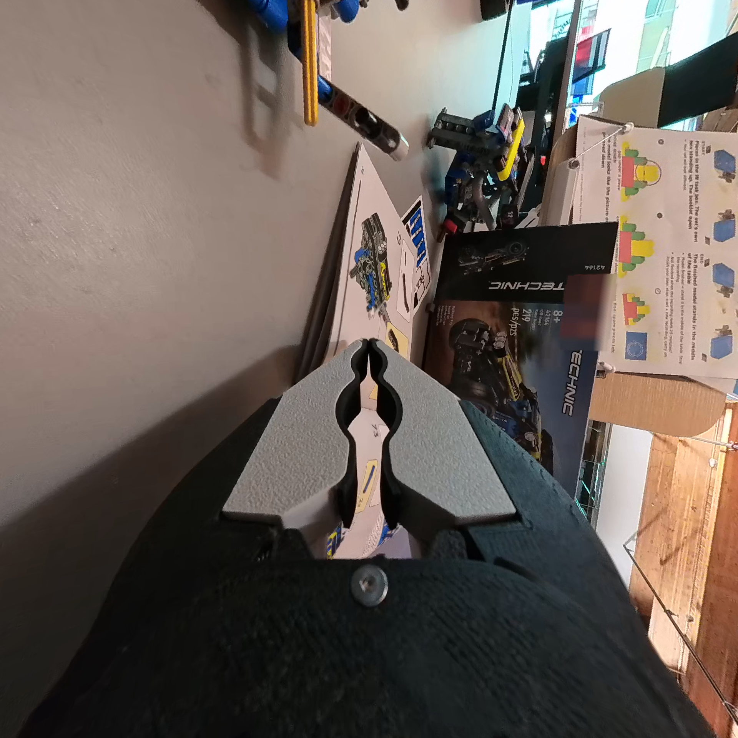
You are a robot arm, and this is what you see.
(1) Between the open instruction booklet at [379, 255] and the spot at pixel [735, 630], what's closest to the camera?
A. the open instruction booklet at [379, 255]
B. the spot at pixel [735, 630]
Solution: A
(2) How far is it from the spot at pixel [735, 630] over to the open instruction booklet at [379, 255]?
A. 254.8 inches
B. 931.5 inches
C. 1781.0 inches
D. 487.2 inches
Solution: A
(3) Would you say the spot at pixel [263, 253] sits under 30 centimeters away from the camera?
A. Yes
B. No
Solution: A
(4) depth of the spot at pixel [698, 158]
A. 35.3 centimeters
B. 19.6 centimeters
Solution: A
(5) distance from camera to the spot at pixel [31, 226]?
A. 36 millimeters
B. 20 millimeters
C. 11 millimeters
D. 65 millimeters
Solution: D
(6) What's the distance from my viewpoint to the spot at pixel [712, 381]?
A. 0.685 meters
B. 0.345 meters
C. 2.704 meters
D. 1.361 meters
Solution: B
